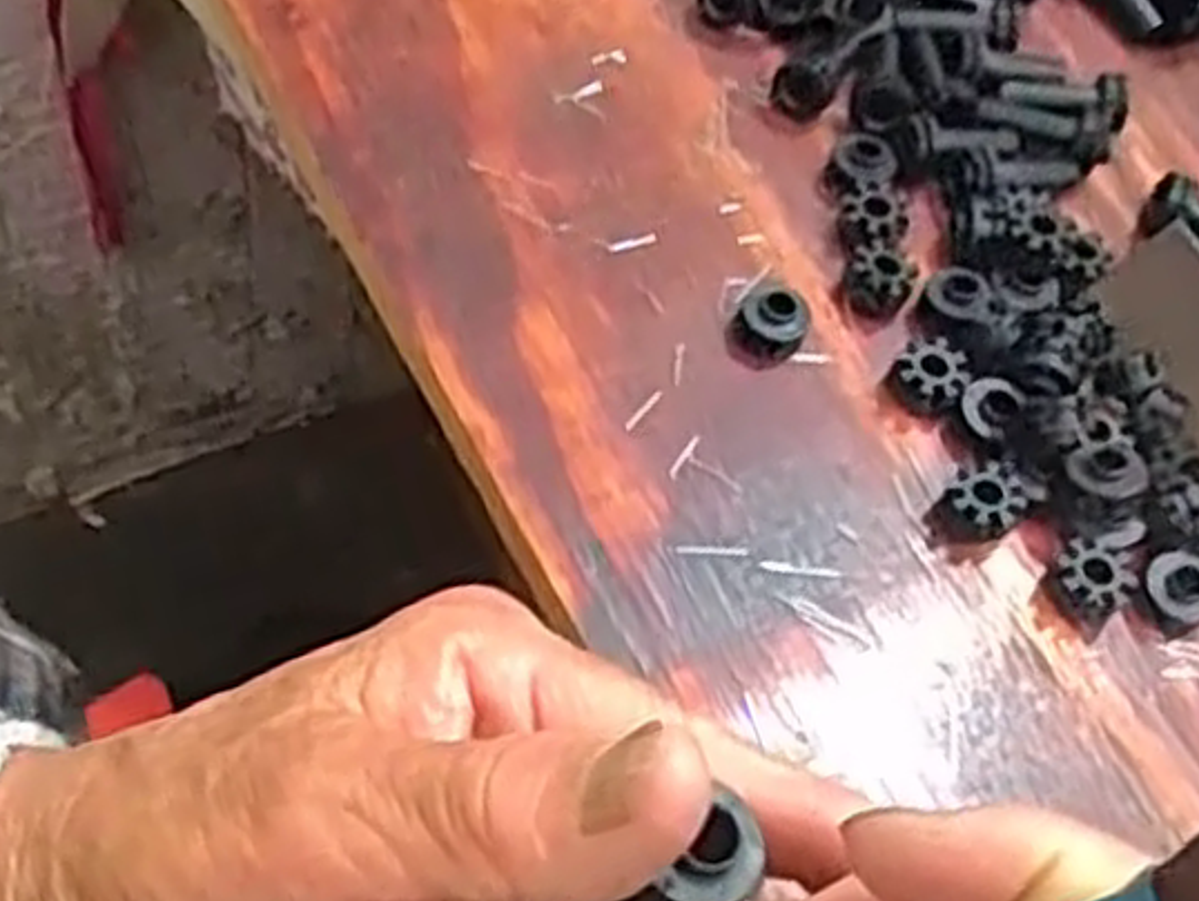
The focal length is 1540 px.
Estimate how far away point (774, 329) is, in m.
0.398
